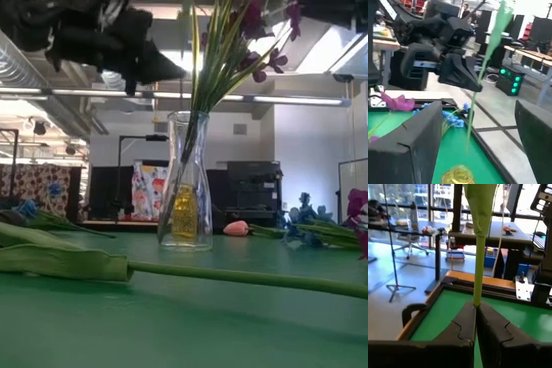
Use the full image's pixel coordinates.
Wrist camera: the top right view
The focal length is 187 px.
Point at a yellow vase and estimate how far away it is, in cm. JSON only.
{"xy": [459, 175], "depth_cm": 36.8}
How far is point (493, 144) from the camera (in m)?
2.004
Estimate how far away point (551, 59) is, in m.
3.153
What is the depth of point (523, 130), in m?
0.093
